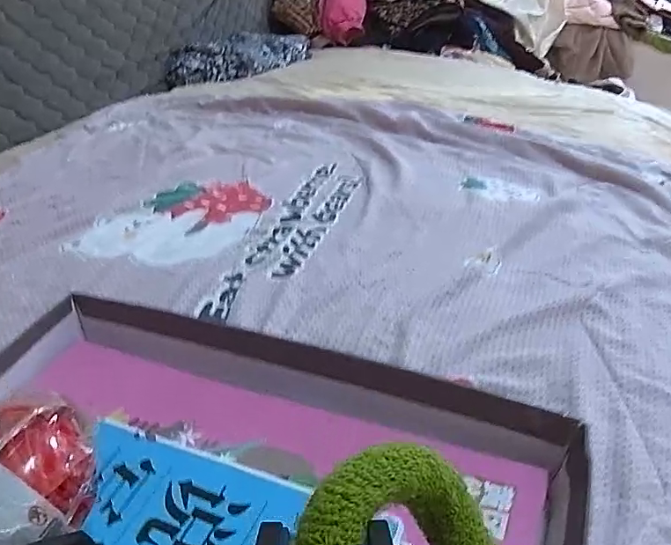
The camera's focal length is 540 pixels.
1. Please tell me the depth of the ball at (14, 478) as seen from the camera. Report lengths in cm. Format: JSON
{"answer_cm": 12.1}
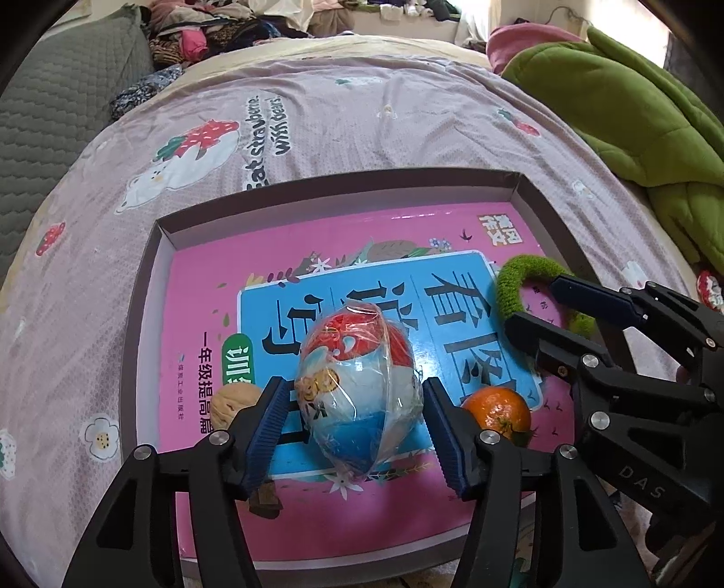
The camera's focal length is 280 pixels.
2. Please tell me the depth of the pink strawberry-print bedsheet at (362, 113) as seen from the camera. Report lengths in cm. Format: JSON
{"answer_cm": 27.5}
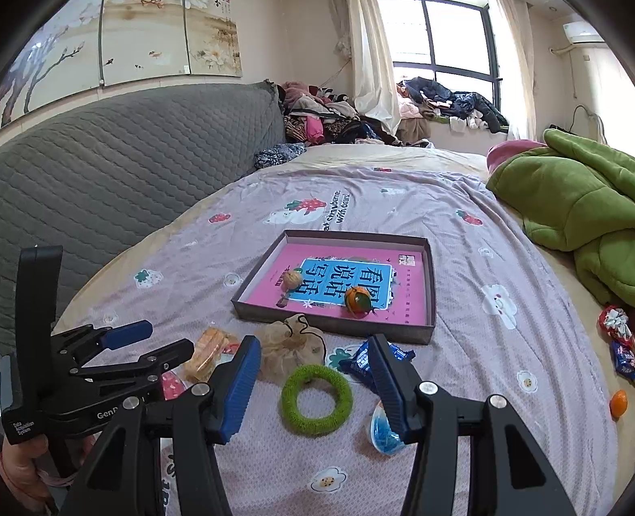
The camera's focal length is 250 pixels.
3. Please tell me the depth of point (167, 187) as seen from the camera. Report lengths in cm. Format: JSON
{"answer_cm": 80.1}
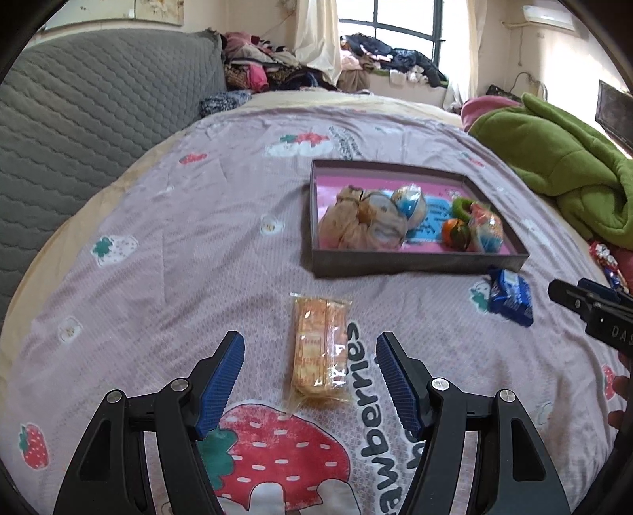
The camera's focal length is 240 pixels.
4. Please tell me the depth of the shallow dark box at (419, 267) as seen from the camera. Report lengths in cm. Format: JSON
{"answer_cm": 24.5}
